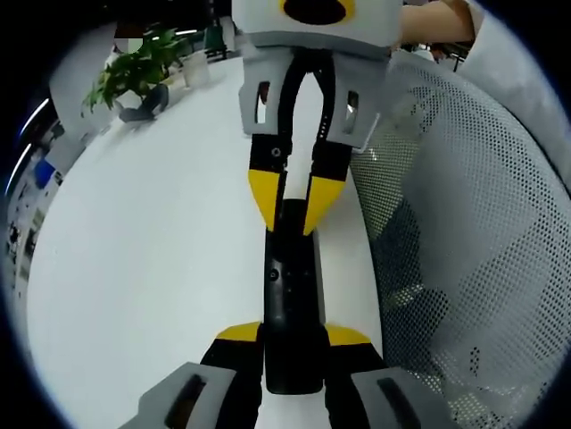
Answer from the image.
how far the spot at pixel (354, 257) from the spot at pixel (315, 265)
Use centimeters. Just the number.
4
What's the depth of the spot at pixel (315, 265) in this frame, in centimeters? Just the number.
16
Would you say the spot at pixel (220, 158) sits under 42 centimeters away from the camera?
Yes
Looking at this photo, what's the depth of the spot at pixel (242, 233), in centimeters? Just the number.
18
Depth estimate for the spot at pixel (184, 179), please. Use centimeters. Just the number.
22
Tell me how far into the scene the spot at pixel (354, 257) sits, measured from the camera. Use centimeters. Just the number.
17
